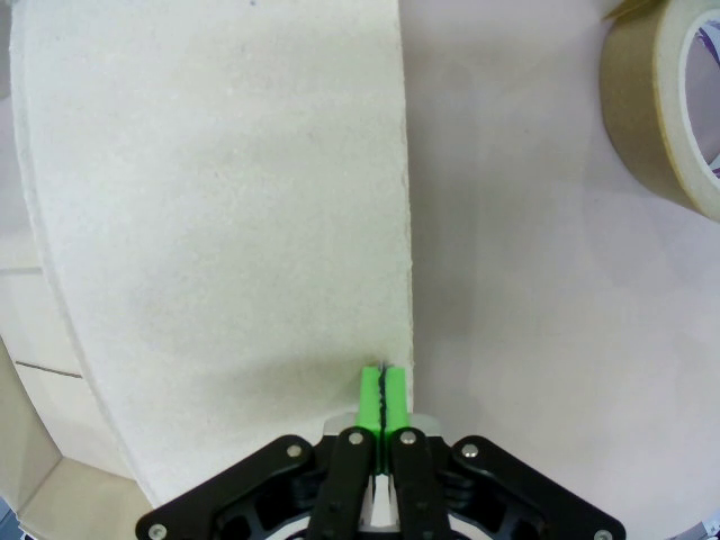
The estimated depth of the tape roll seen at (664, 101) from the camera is 10.6 cm.
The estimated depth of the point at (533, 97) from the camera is 15.6 cm.
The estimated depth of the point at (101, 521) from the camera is 25.5 cm.
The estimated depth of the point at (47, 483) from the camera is 27.9 cm.
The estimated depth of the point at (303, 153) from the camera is 11.0 cm.
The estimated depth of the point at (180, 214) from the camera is 10.9 cm.
